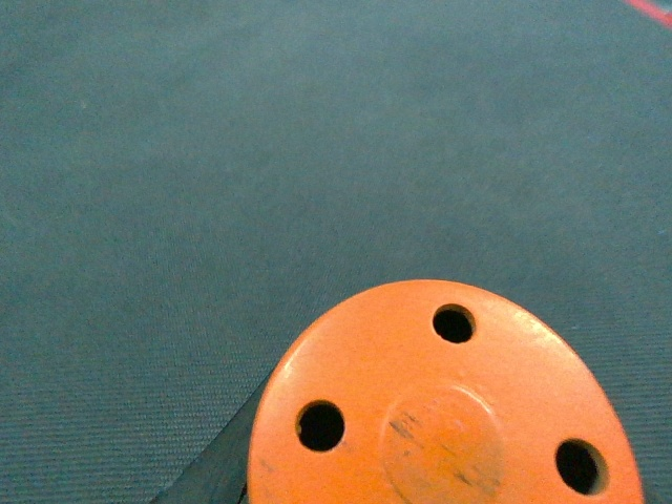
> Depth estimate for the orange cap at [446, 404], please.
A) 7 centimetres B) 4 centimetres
A
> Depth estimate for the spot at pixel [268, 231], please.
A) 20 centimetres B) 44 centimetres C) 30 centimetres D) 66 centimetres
C
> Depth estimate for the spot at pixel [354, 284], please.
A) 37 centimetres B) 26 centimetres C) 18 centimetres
B
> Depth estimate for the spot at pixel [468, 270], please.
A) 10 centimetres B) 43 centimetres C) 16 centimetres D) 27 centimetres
D
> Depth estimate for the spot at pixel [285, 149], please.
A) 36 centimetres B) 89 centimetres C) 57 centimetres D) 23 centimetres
A
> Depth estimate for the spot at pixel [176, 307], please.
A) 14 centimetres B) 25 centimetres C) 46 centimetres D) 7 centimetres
B
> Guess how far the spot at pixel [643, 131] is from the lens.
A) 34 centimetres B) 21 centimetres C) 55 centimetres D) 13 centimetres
A
